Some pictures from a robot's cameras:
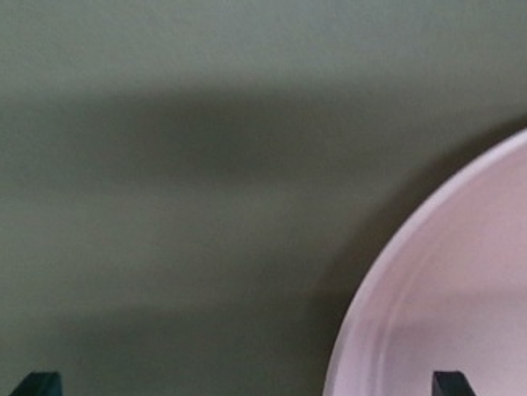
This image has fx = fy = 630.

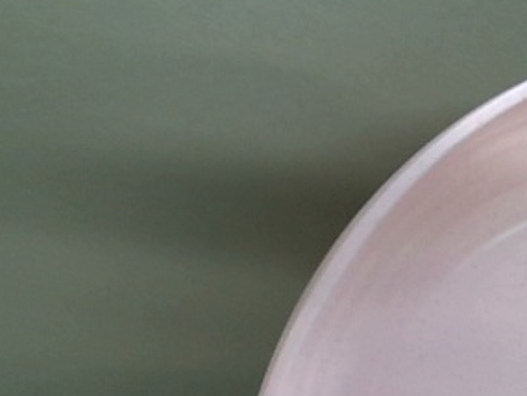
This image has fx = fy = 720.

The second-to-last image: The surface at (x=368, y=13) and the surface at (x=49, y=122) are 0.098 m apart.
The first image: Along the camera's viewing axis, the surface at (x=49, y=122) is 0.185 m out.
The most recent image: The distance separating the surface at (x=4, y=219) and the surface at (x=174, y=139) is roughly 0.072 m.
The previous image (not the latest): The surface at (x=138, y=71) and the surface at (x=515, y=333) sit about 0.143 m from each other.
